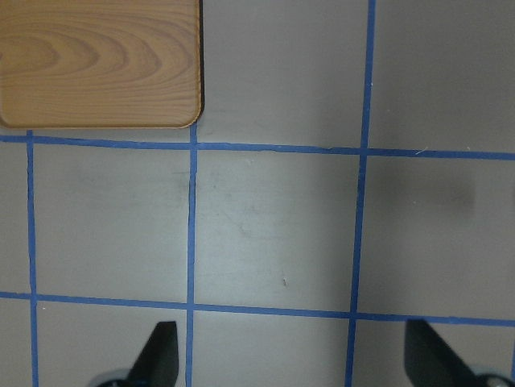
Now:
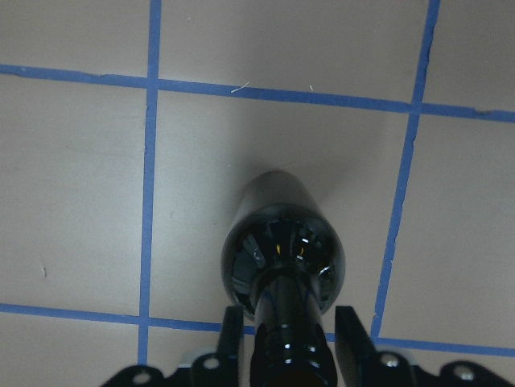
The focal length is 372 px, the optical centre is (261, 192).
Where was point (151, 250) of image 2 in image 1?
[360, 263]
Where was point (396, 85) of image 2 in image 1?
out of view
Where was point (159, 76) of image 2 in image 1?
[368, 147]
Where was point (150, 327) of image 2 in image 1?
[357, 320]
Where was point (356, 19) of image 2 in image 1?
[496, 104]
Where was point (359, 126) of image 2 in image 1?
[502, 171]
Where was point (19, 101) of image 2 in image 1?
[275, 168]
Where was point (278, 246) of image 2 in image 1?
out of view
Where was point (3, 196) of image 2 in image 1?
[259, 230]
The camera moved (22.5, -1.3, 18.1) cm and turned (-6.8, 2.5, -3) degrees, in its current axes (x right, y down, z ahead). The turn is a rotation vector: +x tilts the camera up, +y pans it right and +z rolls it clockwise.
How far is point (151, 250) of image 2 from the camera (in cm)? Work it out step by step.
Same point in image 1: (360, 263)
Lens distortion: small
Corrected for the turn = (360, 263) rotated by (6.8, -2.5, 3) degrees = (339, 222)
Shift in x = 339 - 151 = 188 px
Pixels from centre = 339 - 261 = 78 px
Depth = (focal length * move right - pixels from centre * move ahead) / shift = (372 * 22.5 - 78 * 18.1) / 188 = (8370 - 1411.8) / 188 = 6958.2 / 188 = 37.0 cm
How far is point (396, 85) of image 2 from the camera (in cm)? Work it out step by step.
Same point in image 1: out of view, so can't triangulate
Estimated depth ≈ 33.4 cm
